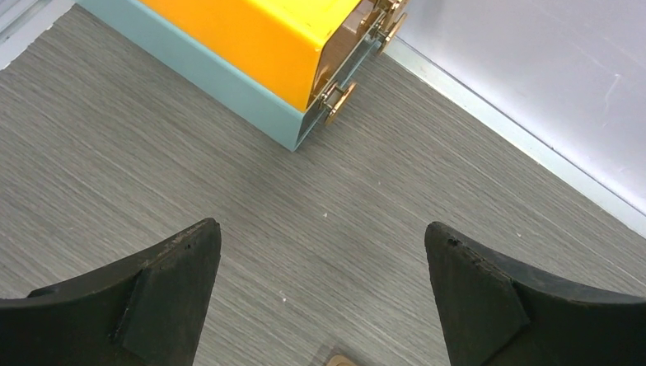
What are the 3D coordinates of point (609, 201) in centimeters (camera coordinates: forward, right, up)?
(32.2, 26.5, -1.7)

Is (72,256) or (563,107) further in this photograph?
(563,107)

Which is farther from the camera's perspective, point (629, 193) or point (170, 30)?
point (629, 193)

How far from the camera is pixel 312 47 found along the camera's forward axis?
0.518 ft

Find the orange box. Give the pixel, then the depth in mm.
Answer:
(226, 27), 187 mm

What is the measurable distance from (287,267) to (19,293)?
18.4cm

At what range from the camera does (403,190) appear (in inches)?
11.72

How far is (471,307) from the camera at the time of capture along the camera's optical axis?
0.100 m

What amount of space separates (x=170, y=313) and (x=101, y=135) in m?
0.226

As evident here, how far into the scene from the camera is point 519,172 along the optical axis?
316 mm

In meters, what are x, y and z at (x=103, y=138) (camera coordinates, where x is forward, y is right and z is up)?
(0.273, -0.168, 0.034)

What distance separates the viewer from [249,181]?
11.08 inches

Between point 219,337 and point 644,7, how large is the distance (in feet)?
1.134

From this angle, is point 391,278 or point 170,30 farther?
point 391,278

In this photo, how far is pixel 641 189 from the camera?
1.048ft

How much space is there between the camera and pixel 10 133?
26.5cm

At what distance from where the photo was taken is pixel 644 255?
31.6 cm

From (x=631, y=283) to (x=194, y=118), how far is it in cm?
40.4
